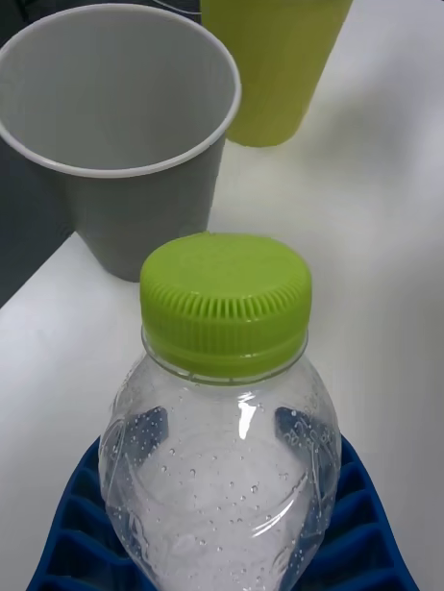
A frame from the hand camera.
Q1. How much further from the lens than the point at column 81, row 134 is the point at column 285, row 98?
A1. Close to 8.0 cm.

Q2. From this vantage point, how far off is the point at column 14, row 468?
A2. About 39.4 cm from the camera.

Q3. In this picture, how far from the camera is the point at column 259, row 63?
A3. It's roughly 46.1 cm from the lens.

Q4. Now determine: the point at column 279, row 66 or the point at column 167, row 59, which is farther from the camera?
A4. The point at column 279, row 66 is farther.

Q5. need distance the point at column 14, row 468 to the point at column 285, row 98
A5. Roughly 56.0 cm.

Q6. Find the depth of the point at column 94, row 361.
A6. The camera is 44.5 cm from the point at column 94, row 361.

